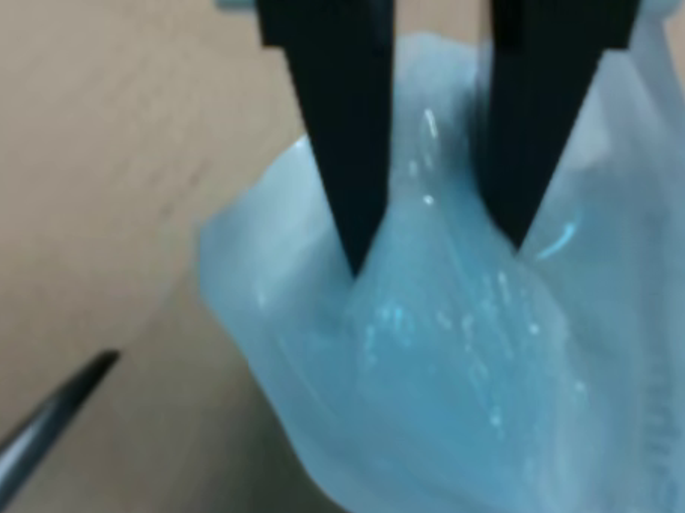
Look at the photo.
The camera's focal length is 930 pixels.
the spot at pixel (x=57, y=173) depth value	181mm
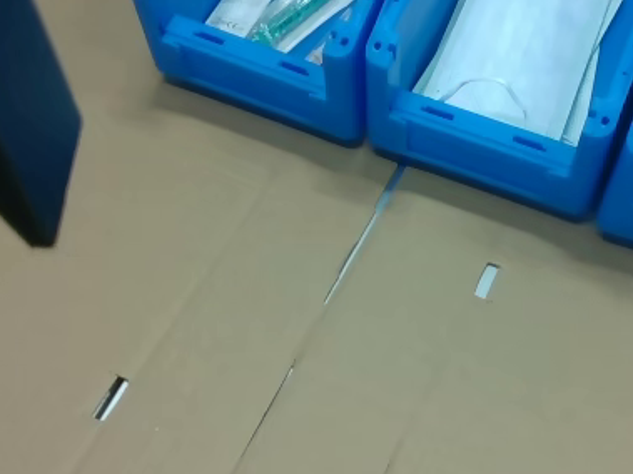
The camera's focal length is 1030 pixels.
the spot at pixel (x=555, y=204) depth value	636mm
